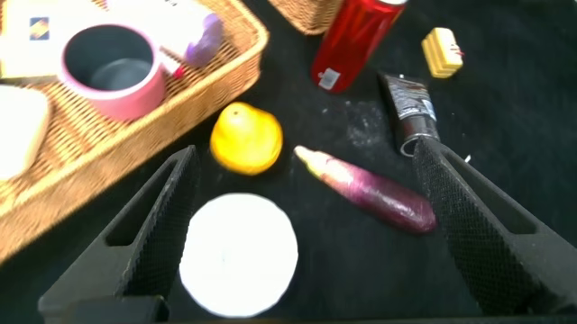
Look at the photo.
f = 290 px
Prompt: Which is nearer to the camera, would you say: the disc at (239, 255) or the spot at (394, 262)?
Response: the disc at (239, 255)

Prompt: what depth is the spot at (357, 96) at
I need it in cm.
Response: ~39.1 cm

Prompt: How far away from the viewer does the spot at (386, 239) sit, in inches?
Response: ~12.9 in

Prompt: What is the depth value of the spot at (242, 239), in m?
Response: ~0.275 m

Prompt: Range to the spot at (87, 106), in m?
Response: ~0.309 m

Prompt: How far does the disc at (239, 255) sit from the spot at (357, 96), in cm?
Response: ~25.4 cm

